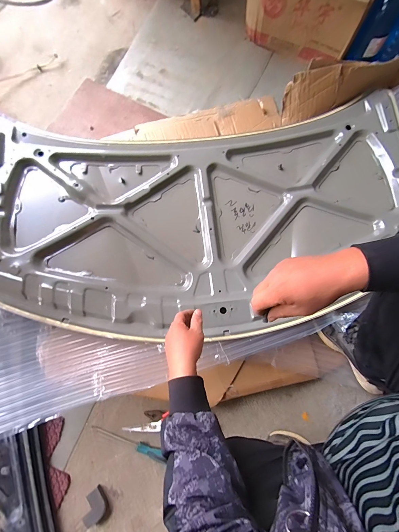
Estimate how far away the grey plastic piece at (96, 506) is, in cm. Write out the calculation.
Edge pixels: (99, 484), (92, 527)
Real span ≈ 12.2 cm
Apparent span = √((99 − 92)² + (527 − 484)²) = 44 px
Focal length ≈ 250 px
Distance = focal length × real span ÷ apparent span = 250 × 12.2 ÷ 44 = 69.3 cm
